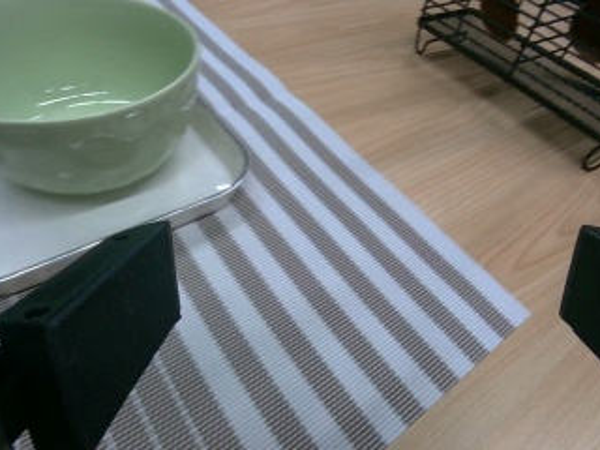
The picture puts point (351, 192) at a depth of 248 mm.
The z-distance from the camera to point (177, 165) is 244 mm.
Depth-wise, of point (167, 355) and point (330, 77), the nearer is point (167, 355).
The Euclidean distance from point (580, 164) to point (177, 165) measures 290 mm.
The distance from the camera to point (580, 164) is 294 mm.
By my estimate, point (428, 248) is 224 mm from the camera.
